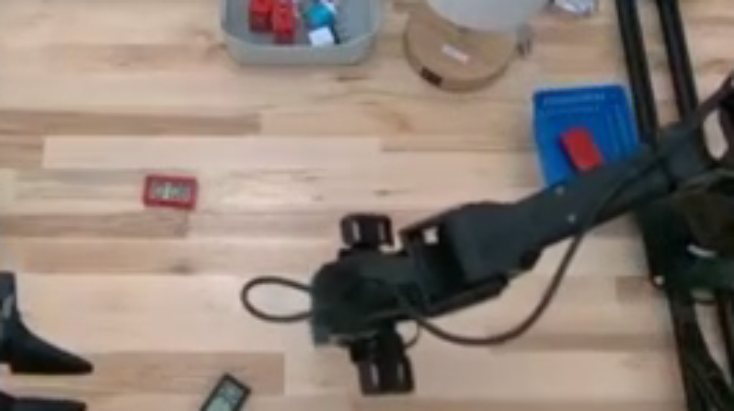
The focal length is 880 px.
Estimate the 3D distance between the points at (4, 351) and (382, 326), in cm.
36.0
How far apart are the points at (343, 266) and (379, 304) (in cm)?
4.5
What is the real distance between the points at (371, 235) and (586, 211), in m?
0.27
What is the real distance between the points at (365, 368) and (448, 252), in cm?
17.3
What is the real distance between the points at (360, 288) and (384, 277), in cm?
2.3
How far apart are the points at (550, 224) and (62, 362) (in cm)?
41.1
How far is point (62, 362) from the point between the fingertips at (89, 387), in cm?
3.1
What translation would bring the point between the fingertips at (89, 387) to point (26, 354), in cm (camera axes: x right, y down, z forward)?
-5.4, -2.4, 0.8
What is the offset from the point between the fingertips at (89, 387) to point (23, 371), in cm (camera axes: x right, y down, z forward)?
-6.1, -0.5, 2.6
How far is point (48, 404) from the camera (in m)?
0.68
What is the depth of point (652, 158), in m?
0.67
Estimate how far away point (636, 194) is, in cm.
66.9
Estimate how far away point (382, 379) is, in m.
0.84
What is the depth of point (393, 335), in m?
0.88
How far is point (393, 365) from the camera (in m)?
0.85
